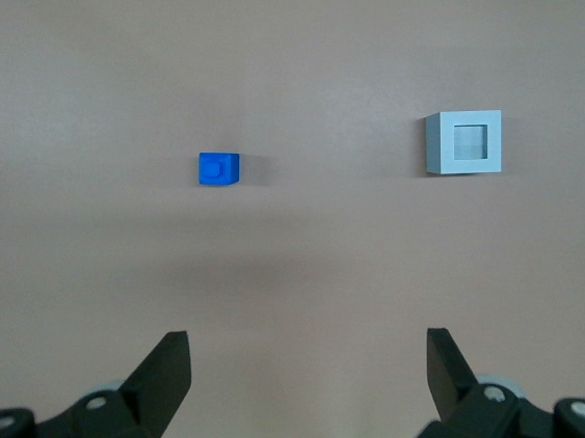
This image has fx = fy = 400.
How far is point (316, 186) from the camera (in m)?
0.66
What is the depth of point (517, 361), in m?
0.70
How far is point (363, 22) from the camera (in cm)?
63.8
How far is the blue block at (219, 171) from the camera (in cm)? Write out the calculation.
True size ≈ 4.7 cm
Opposite edges: (219, 153), (219, 185)
Apparent size = 185 − 153 = 32 px
Depth = focal length × true size / apparent size = 400 × 4.7 / 32 = 58.8 cm
